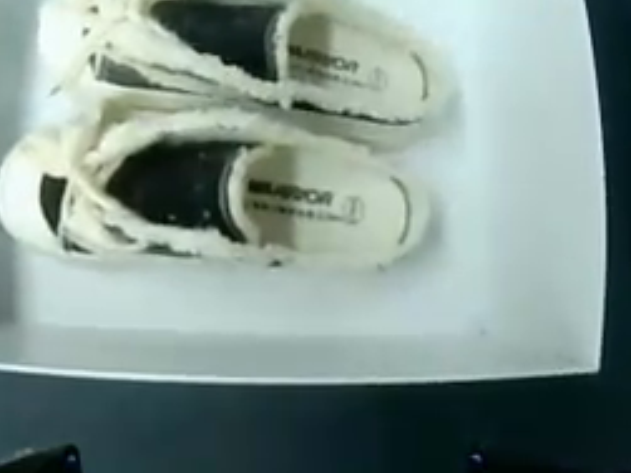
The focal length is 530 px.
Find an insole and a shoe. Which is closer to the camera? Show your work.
Insole: pixel (320, 205), depth ≈ 31.4 cm
Shoe: pixel (197, 187), depth ≈ 26.5 cm
Depths: 26.5 < 31.4
Answer: shoe
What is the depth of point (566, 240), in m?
0.237
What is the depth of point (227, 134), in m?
0.271
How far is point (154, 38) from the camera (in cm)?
25.7
